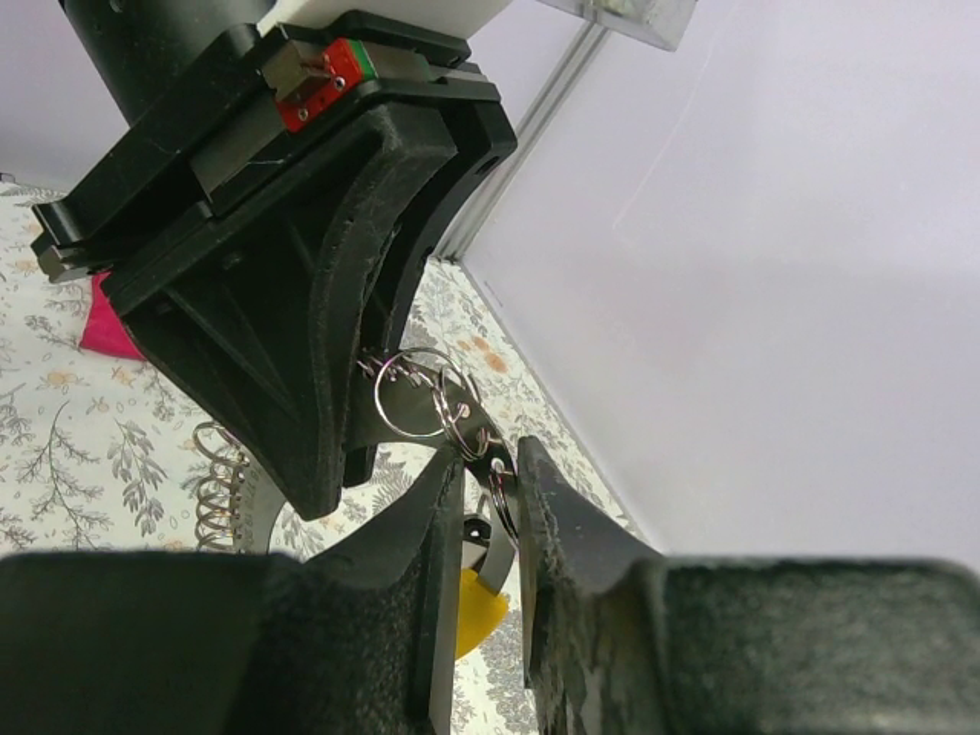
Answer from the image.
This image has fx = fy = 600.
Check the distance from my fingertips to the yellow key @ (481, 608).
Options: 43 millimetres | 76 millimetres
43 millimetres
